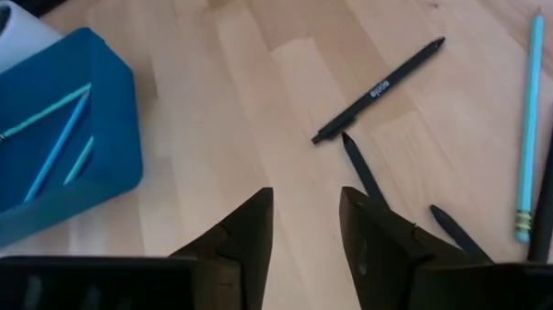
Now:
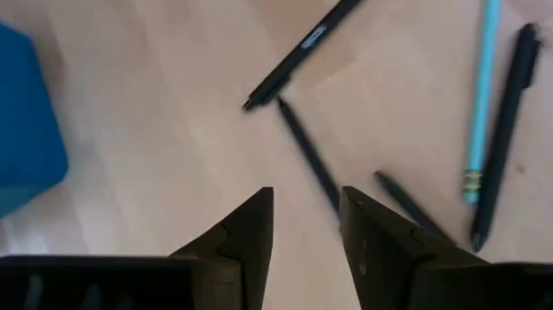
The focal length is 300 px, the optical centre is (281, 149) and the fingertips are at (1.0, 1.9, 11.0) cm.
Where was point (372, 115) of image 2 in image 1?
[428, 157]
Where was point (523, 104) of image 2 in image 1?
out of view
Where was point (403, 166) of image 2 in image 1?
[457, 204]
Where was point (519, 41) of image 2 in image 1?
out of view
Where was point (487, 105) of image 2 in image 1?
[534, 156]
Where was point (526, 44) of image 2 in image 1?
out of view
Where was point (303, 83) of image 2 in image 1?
[367, 124]
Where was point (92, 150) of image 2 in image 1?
[168, 164]
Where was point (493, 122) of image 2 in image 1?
[541, 171]
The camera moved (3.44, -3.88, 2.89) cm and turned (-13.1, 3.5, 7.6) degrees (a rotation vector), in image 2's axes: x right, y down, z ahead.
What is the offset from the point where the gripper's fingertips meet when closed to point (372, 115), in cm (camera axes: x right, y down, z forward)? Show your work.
In image 1: (428, 157)
Lens distortion: small
Without the rotation = (428, 157) rotated by (13.1, -3.5, -7.6) degrees = (405, 70)
Shift in y = 70 - 115 = -45 px
Pixels from centre = 70 - 149 = -79 px
Depth = (focal length * move down - pixels from centre * move ahead) / shift = (300 * (-3.88) - (-79) * 2.89) / (-45) = (-1164 - (-228.31)) / (-45) = -935.69 / (-45) = 20.8 cm
Right of the camera = (x - centre x) * depth / focal length = (372 - 281) * 20.8 / 300 = 6.3 cm
Down from the camera = (y - centre y) * depth / focal length = (115 - 149) * 20.8 / 300 = -2.4 cm
From the fingertips = (right, down, depth) - fingertips = (6.3, -2.4, 20.8) - (1.0, 1.9, 11.0) = (5.3, -4.3, 9.8) cm
Between the fingers? no
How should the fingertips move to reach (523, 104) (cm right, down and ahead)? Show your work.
In image 1: out of view, so can't triangulate
Depth ≈ 17.8 cm
Right of the camera ≈ 14.6 cm
Down from the camera ≈ -2.7 cm
From the fingertips = (right, down, depth) - fingertips = (14.6, -2.7, 17.8) - (1.0, 1.9, 11.0) = (13.6, -4.6, 6.8) cm
Between the fingers? no
